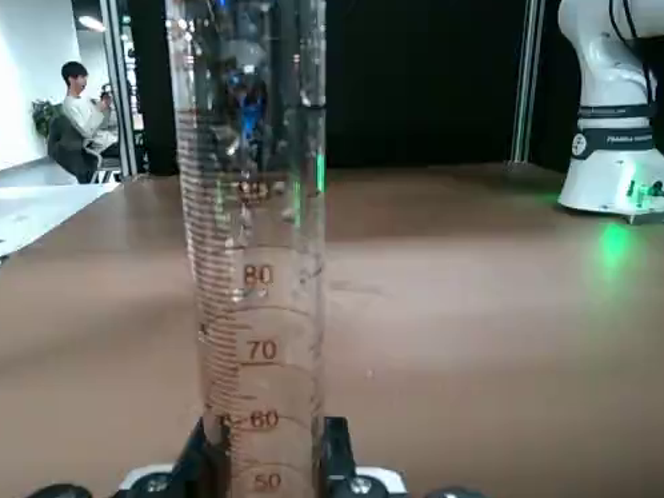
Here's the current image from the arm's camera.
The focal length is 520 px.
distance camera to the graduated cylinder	0.112 m.
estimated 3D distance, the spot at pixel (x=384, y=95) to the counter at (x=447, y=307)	1.097 m.
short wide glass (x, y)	No short wide glass in view.
